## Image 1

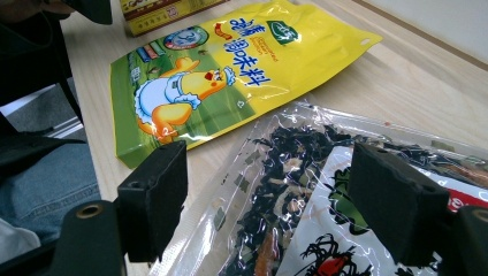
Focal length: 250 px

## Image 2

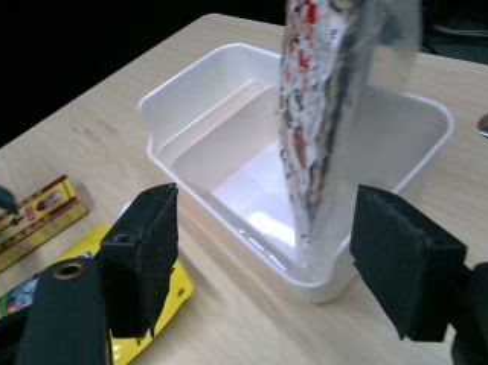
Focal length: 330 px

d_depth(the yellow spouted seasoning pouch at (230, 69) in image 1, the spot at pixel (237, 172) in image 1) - 25 millimeters
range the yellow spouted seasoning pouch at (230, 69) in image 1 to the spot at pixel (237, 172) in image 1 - 79 millimeters
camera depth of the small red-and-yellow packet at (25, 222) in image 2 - 344 millimeters
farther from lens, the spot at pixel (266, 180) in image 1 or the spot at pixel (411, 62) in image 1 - the spot at pixel (411, 62) in image 1
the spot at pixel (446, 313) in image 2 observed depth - 72 millimeters
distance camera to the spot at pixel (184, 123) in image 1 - 174 millimeters
